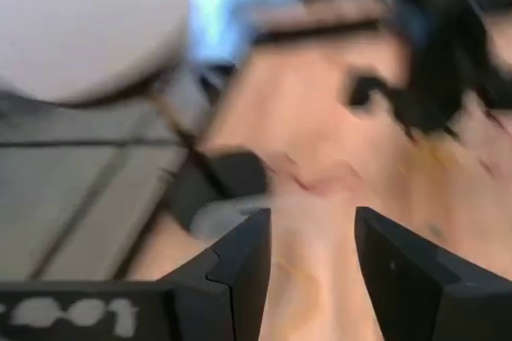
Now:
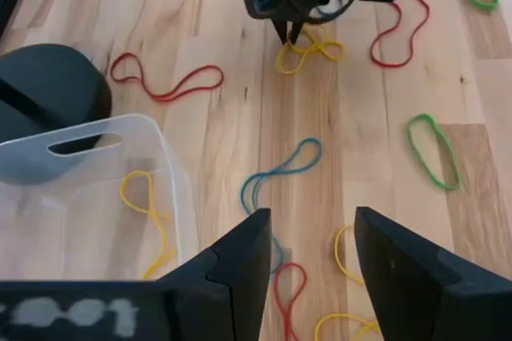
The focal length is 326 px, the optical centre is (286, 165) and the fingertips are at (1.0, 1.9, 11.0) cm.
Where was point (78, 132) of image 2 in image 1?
[241, 202]
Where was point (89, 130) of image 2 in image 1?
[249, 202]
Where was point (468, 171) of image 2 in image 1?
out of view
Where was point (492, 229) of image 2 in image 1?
out of view
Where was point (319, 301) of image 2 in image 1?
out of view
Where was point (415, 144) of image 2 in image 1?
out of view
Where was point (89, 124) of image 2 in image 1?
[250, 198]
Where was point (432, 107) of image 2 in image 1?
out of view
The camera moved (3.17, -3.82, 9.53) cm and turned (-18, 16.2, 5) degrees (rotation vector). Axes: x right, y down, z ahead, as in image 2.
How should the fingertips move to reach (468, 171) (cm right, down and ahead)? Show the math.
Same point in image 1: out of view, so can't triangulate
Estimated depth ≈ 28.2 cm
Right of the camera ≈ 15.9 cm
Down from the camera ≈ 0.5 cm
Offset = (right, down, depth) - fingertips = (15.9, 0.5, 28.2) - (1.0, 1.9, 11.0) = (14.9, -1.4, 17.2) cm
Between the fingers? no
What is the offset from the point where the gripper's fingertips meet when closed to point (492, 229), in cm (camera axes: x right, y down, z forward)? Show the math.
Same point in image 1: out of view, so can't triangulate
Estimated depth ≈ 26.3 cm
Right of the camera ≈ 16.8 cm
Down from the camera ≈ 5.2 cm
Offset = (right, down, depth) - fingertips = (16.8, 5.2, 26.3) - (1.0, 1.9, 11.0) = (15.8, 3.3, 15.3) cm
Between the fingers? no
